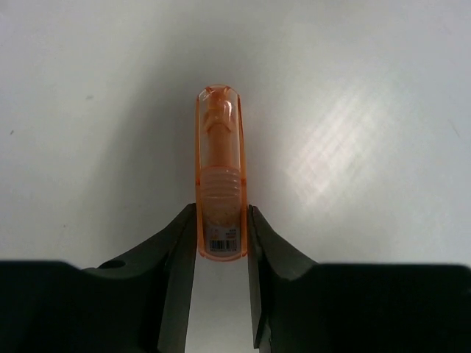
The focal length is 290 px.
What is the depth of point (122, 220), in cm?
16.9
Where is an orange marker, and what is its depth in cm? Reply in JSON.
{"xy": [218, 184], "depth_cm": 13.4}
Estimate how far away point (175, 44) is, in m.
0.148
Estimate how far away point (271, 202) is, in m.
0.158
